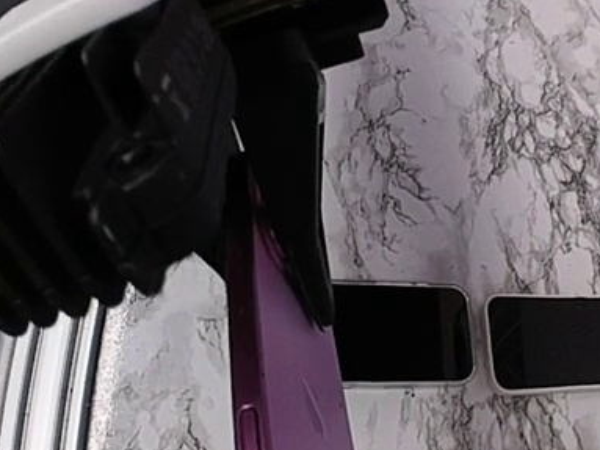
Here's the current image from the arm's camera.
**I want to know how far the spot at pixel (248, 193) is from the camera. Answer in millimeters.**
The spot at pixel (248, 193) sits about 140 mm away.

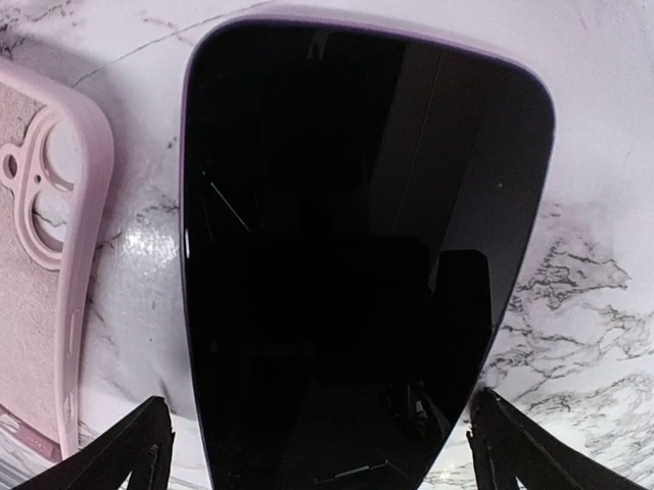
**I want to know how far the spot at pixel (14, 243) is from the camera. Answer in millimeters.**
The spot at pixel (14, 243) sits about 73 mm away.

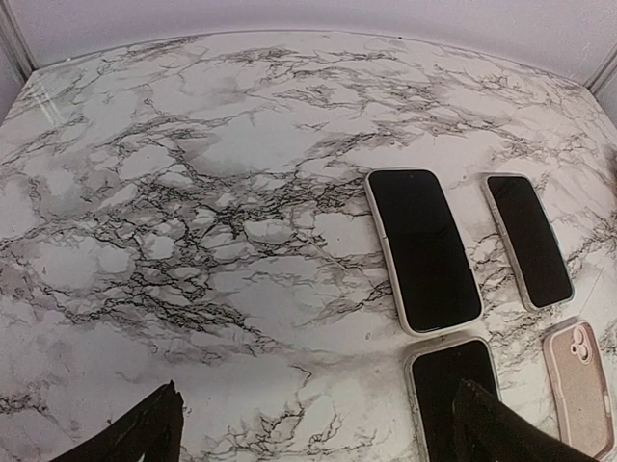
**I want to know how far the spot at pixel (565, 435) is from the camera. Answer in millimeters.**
The spot at pixel (565, 435) sits about 202 mm away.

